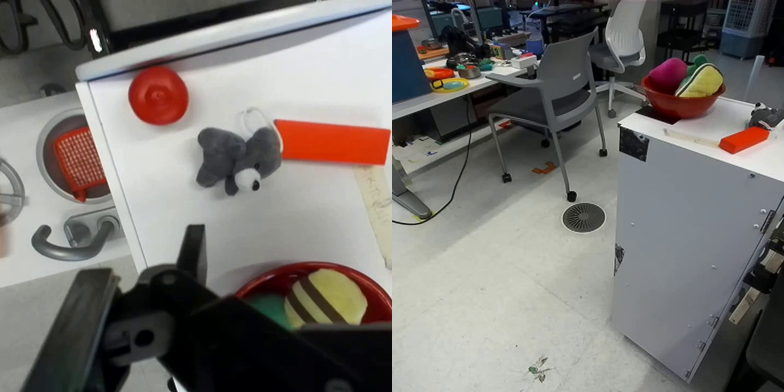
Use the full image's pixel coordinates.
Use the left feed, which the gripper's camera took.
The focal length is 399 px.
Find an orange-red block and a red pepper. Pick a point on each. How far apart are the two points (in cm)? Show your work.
Orange-red block: at (331, 143), depth ≈ 31.4 cm
Red pepper: at (158, 95), depth ≈ 26.3 cm
Offset across the image ≈ 12.8 cm
Depth offset = 31.4 - 26.3 = 5.1 cm
Straight-line distance = sqrt(offset across the image^2 + depth offset^2) = sqrt(12.8^2 + 5.1^2) = 13.8 cm
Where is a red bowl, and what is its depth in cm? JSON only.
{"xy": [383, 296], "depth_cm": 31.2}
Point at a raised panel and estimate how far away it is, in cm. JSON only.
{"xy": [234, 39], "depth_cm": 25.6}
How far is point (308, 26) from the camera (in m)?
0.297
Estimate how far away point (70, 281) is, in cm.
118.8
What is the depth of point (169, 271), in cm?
11.7
